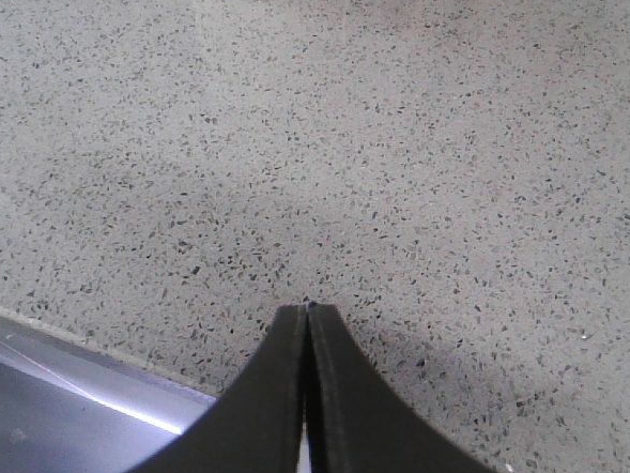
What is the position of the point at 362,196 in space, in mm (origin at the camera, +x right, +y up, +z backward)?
(22, 19, -243)

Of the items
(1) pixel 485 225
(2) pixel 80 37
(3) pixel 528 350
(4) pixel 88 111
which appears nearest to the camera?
(3) pixel 528 350

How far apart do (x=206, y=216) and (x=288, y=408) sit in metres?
0.171

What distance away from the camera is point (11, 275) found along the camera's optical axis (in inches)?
8.71

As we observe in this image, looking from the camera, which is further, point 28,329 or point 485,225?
point 485,225

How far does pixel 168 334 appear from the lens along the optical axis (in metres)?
0.212

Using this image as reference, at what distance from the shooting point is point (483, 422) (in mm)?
200

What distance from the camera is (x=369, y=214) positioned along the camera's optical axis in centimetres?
23.8

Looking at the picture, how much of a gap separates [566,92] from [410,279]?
0.140m

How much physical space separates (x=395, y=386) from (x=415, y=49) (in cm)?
18.2

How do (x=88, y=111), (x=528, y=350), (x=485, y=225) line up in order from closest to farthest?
1. (x=528, y=350)
2. (x=485, y=225)
3. (x=88, y=111)

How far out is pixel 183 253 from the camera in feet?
0.747

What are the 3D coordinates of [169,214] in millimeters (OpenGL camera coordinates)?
(-66, 10, -236)

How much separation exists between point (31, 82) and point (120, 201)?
3.55 inches

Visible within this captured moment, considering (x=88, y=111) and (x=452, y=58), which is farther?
(x=452, y=58)

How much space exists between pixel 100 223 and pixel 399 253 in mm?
133

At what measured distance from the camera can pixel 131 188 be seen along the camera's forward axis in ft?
0.793

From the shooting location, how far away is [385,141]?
0.258 metres

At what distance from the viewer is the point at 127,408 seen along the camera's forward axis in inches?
8.10

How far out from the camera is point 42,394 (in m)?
0.207

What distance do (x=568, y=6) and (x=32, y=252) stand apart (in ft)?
1.028

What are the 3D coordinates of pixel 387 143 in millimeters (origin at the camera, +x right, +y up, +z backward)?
(36, 45, -257)
